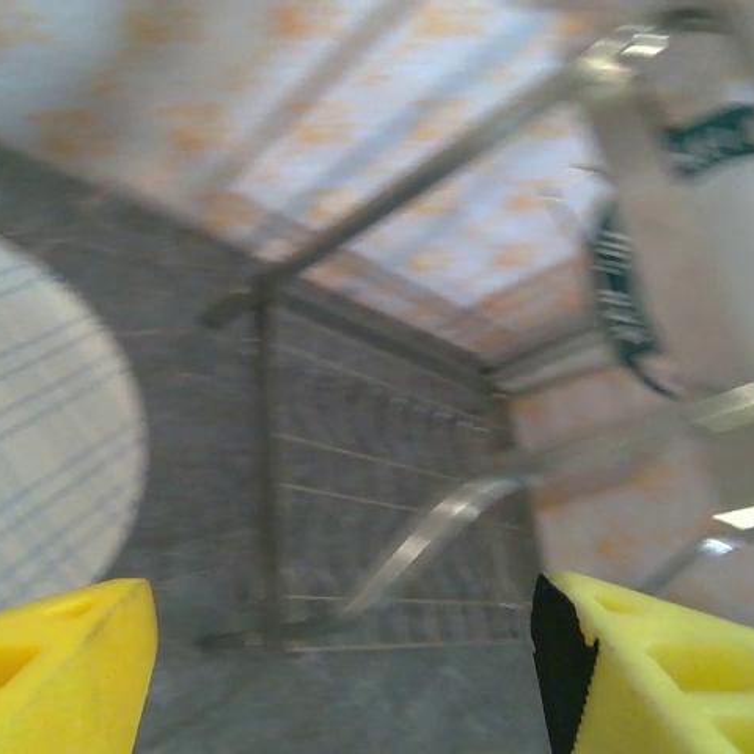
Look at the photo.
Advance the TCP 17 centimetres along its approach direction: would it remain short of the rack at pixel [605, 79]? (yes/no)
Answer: Yes
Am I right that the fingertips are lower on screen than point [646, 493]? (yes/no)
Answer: Yes
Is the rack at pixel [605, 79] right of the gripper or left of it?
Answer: right
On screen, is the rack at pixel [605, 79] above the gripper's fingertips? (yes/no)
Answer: Yes
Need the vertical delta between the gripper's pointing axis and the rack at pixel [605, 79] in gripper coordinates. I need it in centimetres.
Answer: up: 7.3
